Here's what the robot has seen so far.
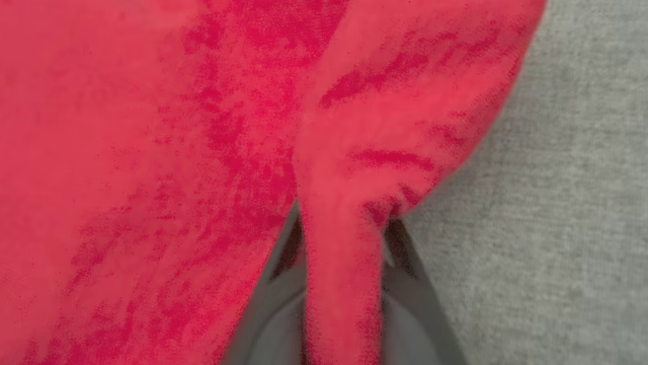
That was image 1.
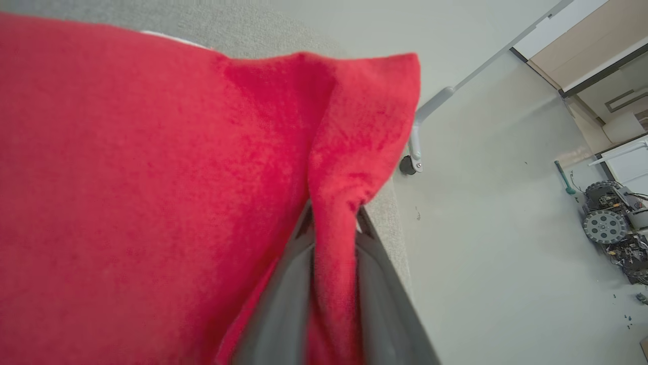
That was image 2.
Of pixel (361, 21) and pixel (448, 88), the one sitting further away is pixel (448, 88).
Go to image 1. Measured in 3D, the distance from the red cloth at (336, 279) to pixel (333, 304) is 0.4 centimetres.
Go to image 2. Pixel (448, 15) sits 55.4 centimetres from the camera.
